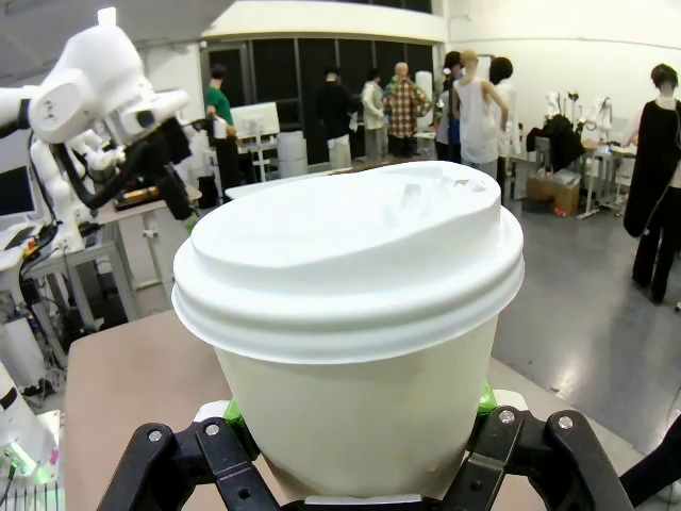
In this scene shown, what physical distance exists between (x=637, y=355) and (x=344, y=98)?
4.036 metres

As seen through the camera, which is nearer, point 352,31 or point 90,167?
point 90,167

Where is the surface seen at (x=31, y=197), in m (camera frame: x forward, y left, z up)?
(2.153, 2.258, 0.482)

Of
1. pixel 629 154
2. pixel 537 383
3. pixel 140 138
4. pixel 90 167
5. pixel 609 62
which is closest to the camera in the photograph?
pixel 140 138

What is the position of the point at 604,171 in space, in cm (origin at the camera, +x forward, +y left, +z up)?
(392.9, -327.5, 113.6)

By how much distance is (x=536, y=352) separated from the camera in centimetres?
189.9

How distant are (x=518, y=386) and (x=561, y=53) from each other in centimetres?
573.8

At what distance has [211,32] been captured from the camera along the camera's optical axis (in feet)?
16.654

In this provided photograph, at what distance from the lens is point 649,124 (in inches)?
68.65

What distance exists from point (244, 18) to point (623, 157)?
5828 millimetres

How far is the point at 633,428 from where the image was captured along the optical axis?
1.279m

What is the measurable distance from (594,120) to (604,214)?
1.108 metres

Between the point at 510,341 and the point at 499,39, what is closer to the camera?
the point at 510,341

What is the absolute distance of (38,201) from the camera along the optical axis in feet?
7.419

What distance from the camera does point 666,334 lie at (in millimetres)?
1801

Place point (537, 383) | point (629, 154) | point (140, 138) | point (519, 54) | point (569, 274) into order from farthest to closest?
point (519, 54)
point (629, 154)
point (569, 274)
point (537, 383)
point (140, 138)

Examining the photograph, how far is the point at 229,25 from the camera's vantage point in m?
5.137

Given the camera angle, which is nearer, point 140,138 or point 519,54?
point 140,138

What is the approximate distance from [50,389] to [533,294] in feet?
10.759

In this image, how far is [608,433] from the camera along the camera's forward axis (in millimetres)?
1300

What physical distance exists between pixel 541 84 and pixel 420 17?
273.2cm

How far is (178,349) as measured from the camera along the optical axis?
2.488 feet

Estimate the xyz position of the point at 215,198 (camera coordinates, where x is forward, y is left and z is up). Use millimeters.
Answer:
(5167, 1746, 906)
